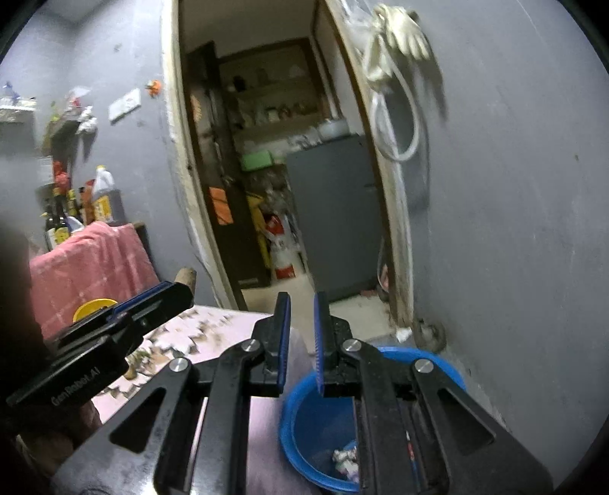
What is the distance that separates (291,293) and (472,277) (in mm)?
1185

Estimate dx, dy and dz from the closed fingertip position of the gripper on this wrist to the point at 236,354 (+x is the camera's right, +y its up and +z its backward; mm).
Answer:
(-24, -4, 55)

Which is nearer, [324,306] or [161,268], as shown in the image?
[324,306]

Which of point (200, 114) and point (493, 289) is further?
point (200, 114)

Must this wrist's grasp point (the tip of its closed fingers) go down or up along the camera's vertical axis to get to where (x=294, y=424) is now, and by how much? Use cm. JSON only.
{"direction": "down", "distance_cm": 23.3}

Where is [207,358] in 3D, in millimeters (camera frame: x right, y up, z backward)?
(-153, -192, -331)

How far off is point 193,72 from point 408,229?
1.822 meters

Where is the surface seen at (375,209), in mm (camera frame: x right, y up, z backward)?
(393, 173, -1178)

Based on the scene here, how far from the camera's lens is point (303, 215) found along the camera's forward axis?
116.0cm

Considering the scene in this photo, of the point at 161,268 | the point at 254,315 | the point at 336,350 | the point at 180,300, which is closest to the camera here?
the point at 336,350

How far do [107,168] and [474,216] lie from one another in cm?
133.2

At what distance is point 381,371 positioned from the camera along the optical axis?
6.5 cm

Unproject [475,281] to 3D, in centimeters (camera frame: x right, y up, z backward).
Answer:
(52.8, -11.9, -55.4)

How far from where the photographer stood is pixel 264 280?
5.750 feet

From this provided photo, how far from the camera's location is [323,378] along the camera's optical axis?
2.71 inches

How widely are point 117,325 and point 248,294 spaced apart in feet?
5.480

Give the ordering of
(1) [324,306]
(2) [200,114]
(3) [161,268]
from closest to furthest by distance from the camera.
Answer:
(1) [324,306] → (3) [161,268] → (2) [200,114]

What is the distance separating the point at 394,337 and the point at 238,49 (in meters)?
2.552

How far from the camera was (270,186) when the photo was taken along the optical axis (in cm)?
173.5

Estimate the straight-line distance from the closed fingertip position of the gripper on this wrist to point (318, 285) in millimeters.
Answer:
1180

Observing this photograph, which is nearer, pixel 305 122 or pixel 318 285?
pixel 318 285

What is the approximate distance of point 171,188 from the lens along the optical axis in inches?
29.57

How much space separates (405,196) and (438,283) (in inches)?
14.50

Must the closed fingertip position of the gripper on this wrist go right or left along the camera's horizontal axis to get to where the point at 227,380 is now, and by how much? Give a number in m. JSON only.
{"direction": "left", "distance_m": 0.024}

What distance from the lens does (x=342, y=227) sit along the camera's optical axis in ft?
3.911

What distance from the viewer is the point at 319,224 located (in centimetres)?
117.9

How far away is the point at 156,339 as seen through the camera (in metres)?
0.378
